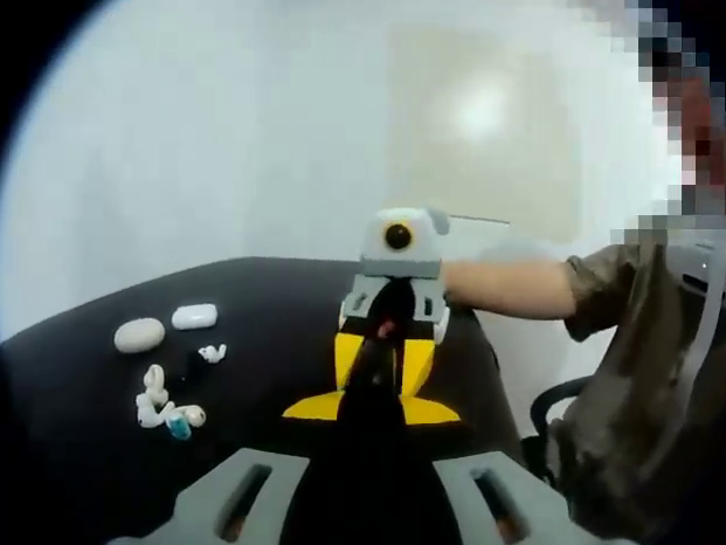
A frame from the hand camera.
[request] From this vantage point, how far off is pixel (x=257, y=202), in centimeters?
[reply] Maybe 79.4 centimeters.
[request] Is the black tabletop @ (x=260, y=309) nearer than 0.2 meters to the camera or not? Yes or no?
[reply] No
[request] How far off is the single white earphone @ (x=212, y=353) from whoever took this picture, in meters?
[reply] It's 0.174 meters away.
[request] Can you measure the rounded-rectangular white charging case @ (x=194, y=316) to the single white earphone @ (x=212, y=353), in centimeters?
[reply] Approximately 9.2 centimeters.
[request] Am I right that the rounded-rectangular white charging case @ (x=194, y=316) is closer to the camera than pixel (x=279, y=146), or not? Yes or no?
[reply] Yes
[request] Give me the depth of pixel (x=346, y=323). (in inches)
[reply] It's 7.4 inches away.
